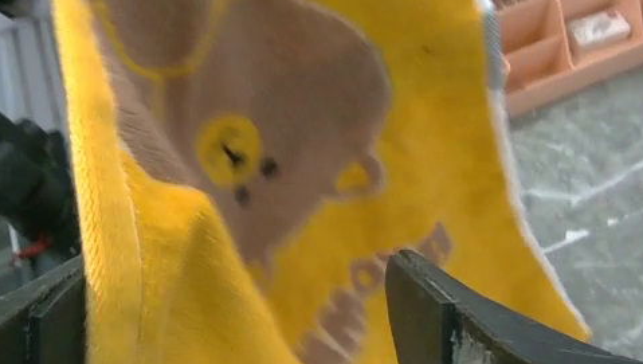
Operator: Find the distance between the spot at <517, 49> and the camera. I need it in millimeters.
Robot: Around 602 millimeters.
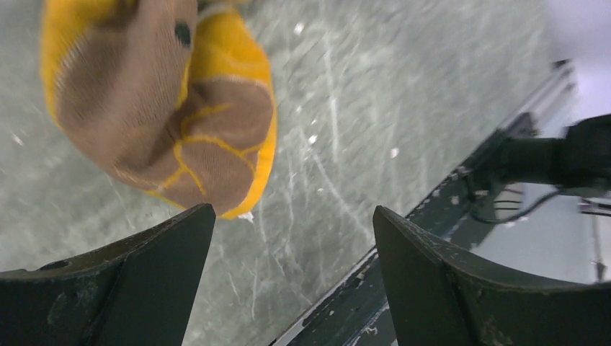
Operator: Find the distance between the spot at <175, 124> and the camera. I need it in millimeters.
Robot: Around 197 millimeters.
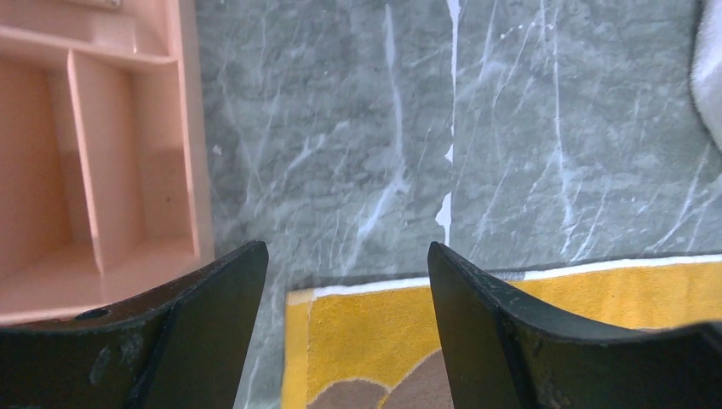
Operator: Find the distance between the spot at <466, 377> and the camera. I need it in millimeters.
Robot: Around 99 millimeters.
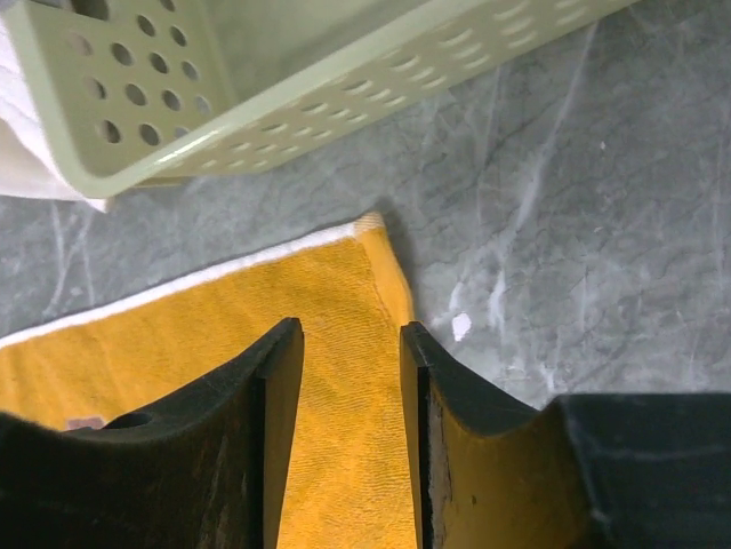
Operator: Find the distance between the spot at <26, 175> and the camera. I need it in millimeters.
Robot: Around 238 millimeters.
